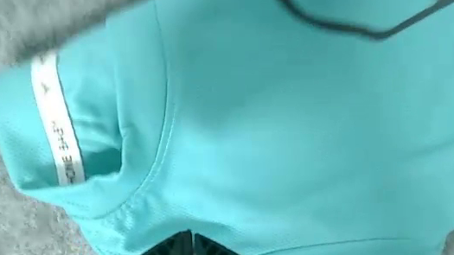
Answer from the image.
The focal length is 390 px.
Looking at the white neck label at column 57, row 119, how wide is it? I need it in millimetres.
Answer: 11 mm
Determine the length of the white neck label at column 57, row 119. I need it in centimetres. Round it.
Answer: 5 cm
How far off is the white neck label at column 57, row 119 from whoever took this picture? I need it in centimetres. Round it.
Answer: 15 cm
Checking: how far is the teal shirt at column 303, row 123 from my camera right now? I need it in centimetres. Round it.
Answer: 16 cm
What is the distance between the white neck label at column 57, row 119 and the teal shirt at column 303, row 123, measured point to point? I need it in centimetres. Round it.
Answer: 10 cm
